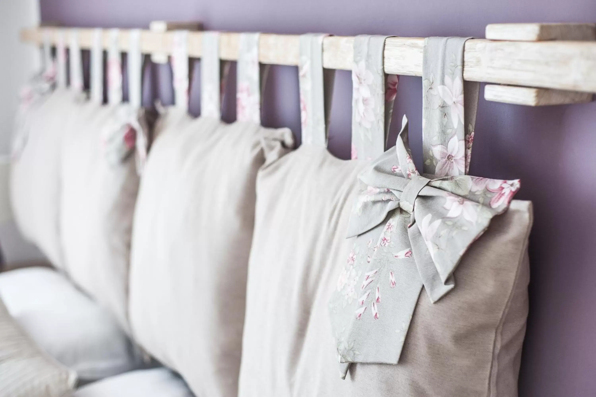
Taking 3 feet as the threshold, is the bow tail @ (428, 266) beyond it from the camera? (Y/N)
Y.
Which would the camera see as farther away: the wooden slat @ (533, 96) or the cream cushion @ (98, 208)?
cream cushion
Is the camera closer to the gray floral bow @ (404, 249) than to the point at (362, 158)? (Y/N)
Y.
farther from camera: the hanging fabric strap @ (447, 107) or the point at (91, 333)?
point at (91, 333)
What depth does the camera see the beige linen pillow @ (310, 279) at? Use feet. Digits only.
4.2
